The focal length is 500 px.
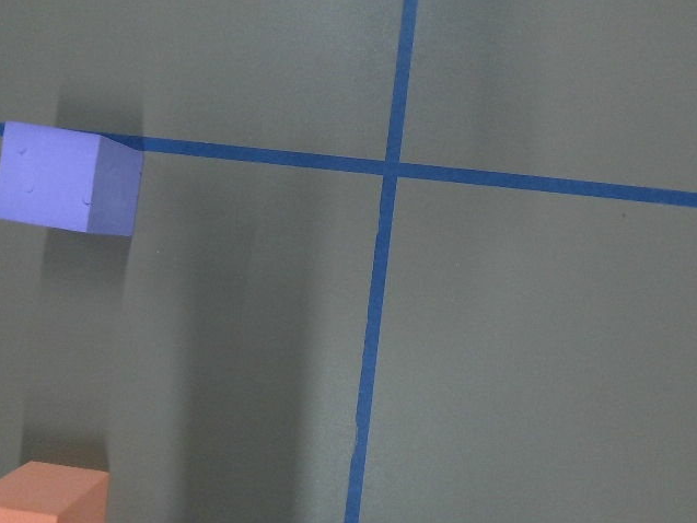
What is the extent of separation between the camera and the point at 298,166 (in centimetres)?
36.3

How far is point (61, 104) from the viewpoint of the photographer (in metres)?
0.368

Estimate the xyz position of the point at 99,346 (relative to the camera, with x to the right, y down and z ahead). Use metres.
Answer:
(-0.182, 0.062, 0.368)

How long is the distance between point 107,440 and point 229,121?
24.8 cm

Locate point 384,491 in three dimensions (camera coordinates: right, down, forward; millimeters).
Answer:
(26, 165, 363)

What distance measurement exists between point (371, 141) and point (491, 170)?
0.088 meters

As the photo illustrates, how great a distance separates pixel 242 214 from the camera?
36.4cm

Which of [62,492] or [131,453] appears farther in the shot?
[131,453]

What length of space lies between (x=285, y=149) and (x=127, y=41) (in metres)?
0.140

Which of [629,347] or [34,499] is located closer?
[34,499]

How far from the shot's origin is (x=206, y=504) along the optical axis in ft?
1.203

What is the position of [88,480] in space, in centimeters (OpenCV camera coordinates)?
(-18.2, 15.4, 35.2)

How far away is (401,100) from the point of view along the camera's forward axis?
1.181 ft

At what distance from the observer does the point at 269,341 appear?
1.195 feet

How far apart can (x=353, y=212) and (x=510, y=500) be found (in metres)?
0.234

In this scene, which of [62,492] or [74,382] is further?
[74,382]

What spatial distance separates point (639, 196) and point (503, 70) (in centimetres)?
13.0

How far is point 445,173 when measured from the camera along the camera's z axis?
14.15 inches

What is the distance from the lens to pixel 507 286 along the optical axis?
1.177 ft

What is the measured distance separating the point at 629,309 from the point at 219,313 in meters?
0.292

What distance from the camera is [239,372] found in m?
0.365
